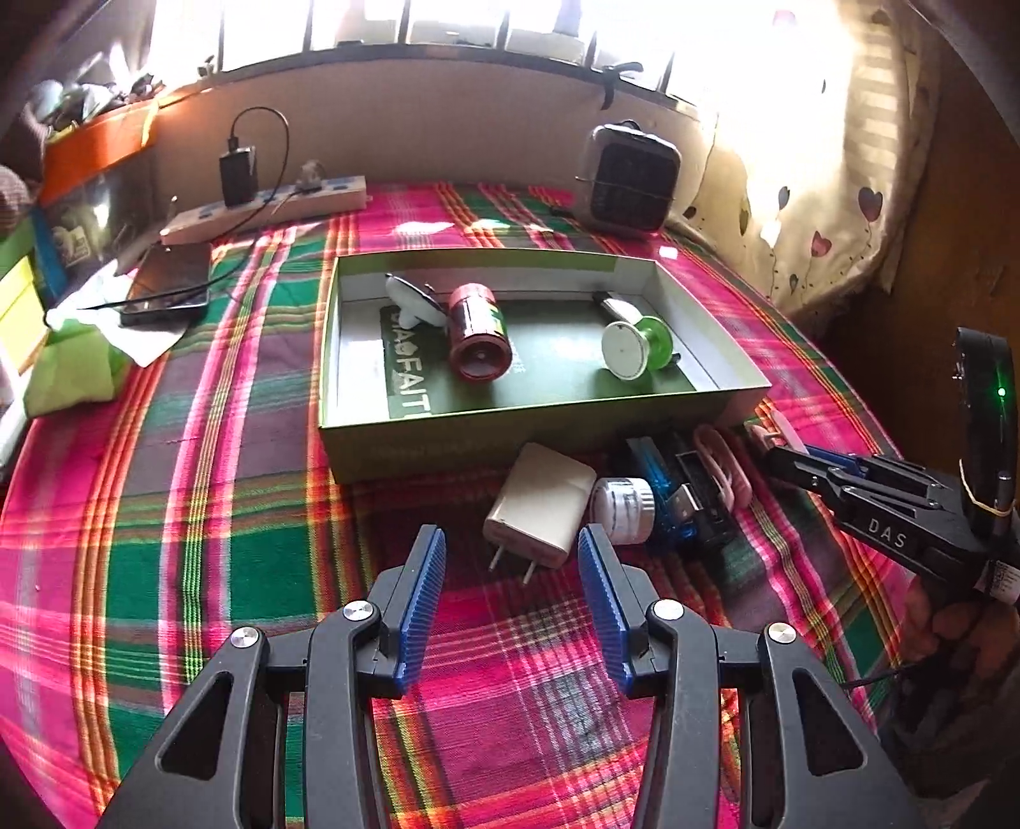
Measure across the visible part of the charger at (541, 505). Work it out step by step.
Actual span ≈ 4.5 cm
Edge pixels: (518, 556), (565, 455)
Apparent span = √((565 − 518)² + (556 − 455)²) = 111 px
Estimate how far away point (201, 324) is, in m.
0.207
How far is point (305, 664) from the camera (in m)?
0.063
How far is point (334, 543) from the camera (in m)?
0.138
